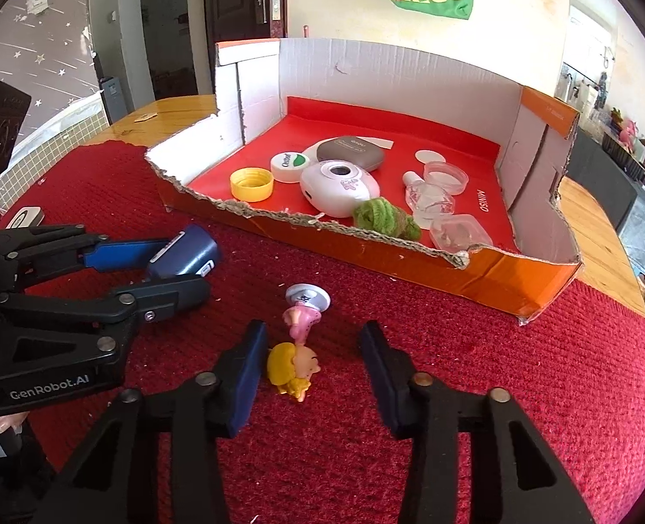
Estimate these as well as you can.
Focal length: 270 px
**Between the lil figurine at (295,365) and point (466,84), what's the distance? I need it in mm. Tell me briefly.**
approx 290 millimetres

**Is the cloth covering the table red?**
Yes, it's red.

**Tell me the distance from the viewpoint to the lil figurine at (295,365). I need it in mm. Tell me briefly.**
96 millimetres, roughly.

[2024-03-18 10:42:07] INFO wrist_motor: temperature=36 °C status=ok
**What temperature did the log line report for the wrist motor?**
The log line reported a wrist motor temperature of 36 °C.

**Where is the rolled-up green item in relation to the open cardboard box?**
The rolled-up green item is in the open cardboard box.

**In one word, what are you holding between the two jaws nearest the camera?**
Nothing

